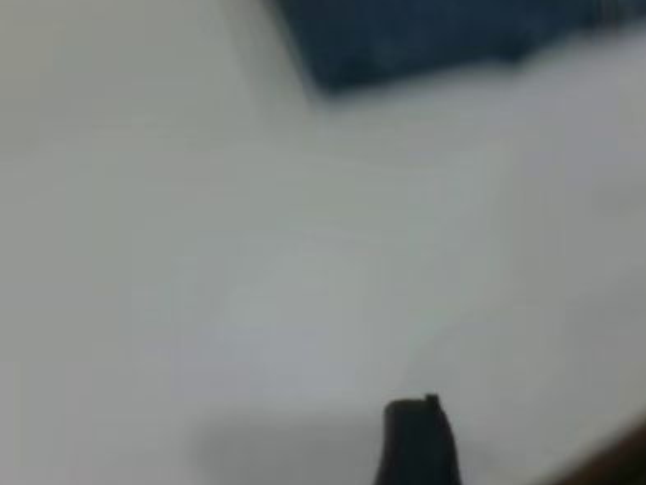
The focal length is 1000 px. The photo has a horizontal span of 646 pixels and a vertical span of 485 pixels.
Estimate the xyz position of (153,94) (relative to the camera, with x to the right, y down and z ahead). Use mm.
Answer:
(-87, -76, 517)

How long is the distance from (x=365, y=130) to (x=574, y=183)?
108mm

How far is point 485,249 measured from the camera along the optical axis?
0.504 metres

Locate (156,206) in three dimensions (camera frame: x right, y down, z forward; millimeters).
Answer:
(-83, -18, 502)

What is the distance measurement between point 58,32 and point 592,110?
0.912 feet

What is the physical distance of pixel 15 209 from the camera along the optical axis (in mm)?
496

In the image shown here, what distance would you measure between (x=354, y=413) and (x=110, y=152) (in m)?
0.178

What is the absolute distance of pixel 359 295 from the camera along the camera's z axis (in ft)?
1.629

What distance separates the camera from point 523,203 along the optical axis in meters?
0.506

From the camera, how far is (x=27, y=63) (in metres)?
0.518

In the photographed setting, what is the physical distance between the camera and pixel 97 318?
48.8cm

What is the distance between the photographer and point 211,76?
0.521 m

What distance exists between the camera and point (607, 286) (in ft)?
1.619

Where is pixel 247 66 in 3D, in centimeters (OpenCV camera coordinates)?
(-3.9, -9.2, 52.4)

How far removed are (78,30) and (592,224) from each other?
11.07 inches

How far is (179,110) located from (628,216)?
0.231 metres

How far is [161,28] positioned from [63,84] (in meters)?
0.059

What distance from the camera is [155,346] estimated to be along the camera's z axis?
0.486 m
